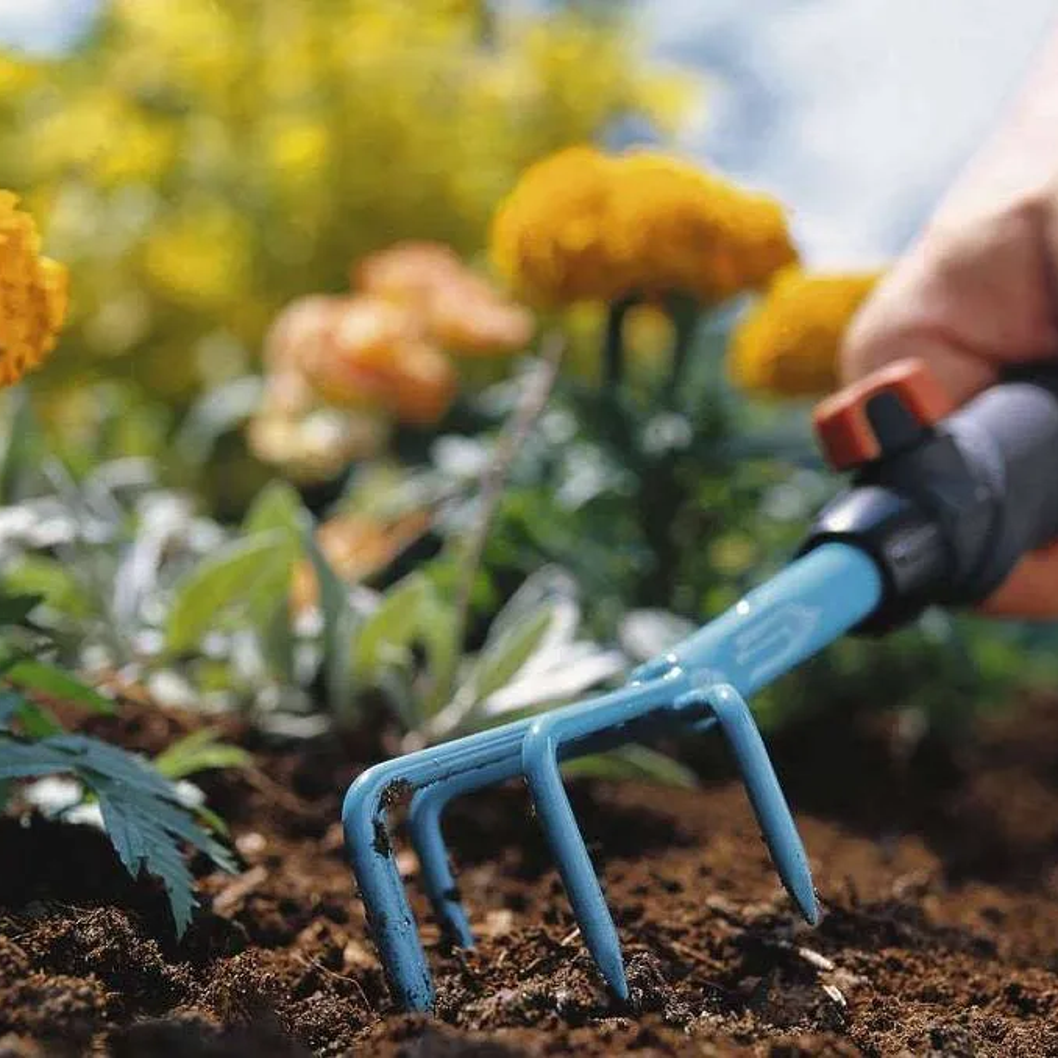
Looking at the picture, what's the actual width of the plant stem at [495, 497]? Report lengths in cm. ~0.6 centimeters
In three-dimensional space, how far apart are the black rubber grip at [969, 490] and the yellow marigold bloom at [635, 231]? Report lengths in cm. ~13.5 centimeters
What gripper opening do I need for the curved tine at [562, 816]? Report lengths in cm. ~0.7 centimeters
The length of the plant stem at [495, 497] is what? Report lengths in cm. ~11.7 centimeters
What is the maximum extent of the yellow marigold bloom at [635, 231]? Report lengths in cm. ~8.3 centimeters
